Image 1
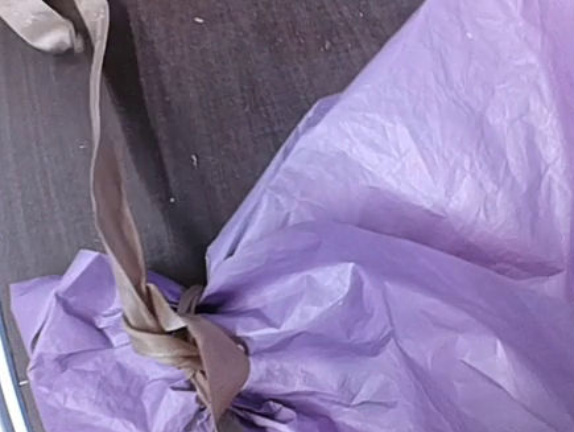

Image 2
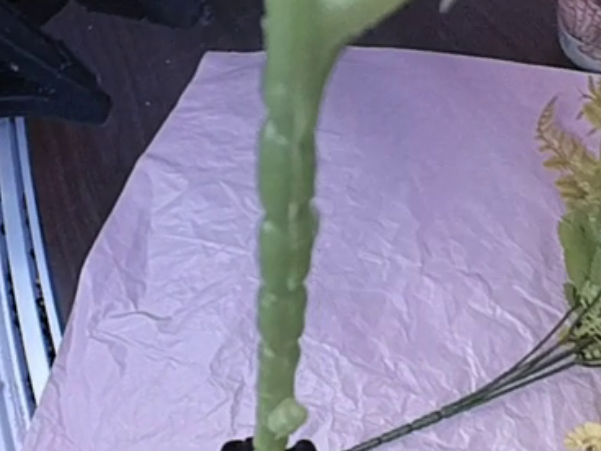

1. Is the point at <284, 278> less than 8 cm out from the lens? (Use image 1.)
no
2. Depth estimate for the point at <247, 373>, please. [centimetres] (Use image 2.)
about 34.1 cm
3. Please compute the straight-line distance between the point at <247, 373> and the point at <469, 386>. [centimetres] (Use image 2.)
about 13.6 cm
